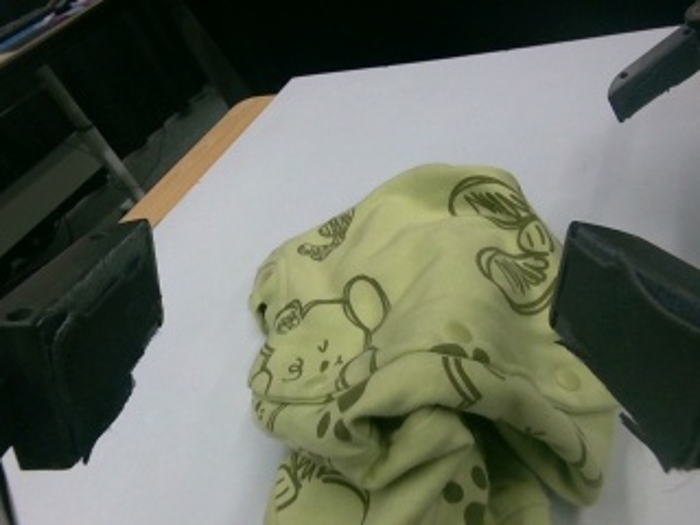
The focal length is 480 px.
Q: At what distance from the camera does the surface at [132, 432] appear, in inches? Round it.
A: 11 in
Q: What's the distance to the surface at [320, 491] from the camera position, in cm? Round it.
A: 17 cm
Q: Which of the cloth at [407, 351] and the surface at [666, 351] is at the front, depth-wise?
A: the surface at [666, 351]
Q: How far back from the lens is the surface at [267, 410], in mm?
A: 195 mm
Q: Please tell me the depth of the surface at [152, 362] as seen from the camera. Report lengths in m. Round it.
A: 0.31 m
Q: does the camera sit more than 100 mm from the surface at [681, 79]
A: yes
